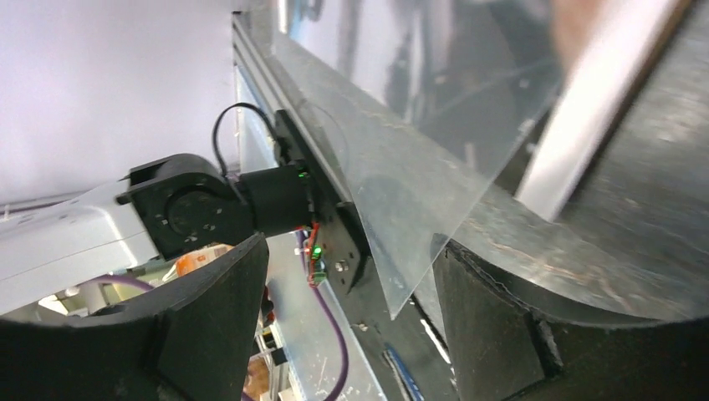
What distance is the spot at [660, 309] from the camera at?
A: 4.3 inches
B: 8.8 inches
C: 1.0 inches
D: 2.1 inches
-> A
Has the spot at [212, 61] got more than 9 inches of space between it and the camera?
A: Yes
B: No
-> A
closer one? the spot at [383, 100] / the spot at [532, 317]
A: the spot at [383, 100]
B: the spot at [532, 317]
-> B
